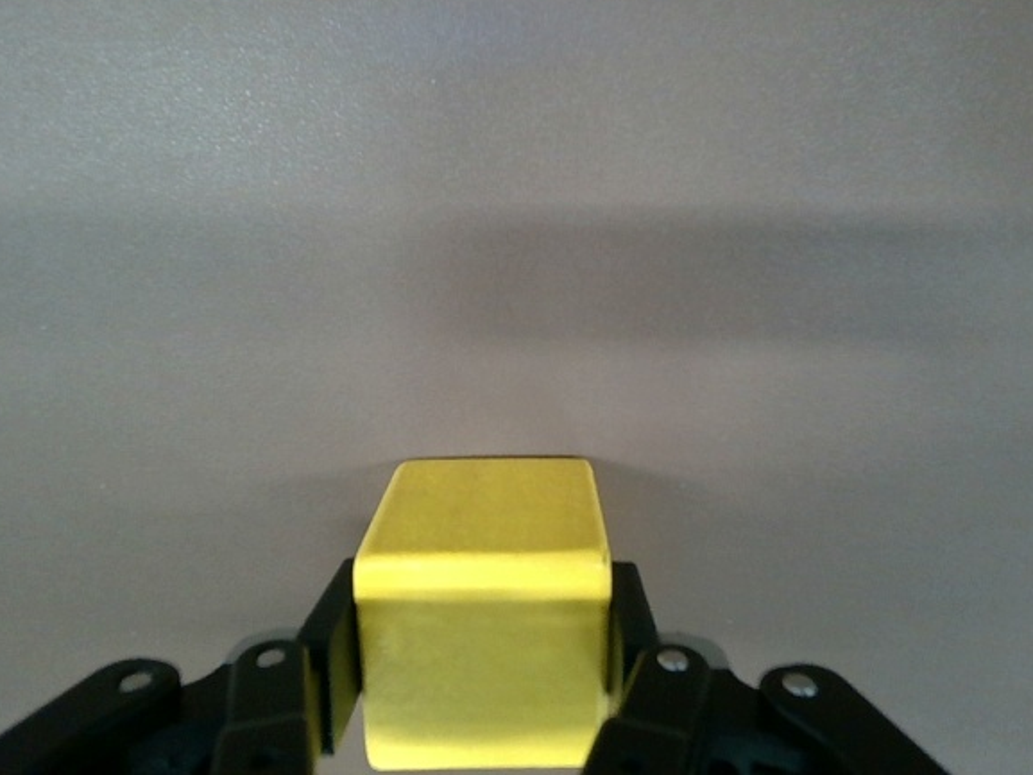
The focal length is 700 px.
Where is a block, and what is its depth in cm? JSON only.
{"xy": [482, 634], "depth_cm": 13.4}
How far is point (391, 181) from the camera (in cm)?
16.2
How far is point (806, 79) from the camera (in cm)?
15.8
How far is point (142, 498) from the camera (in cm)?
18.0
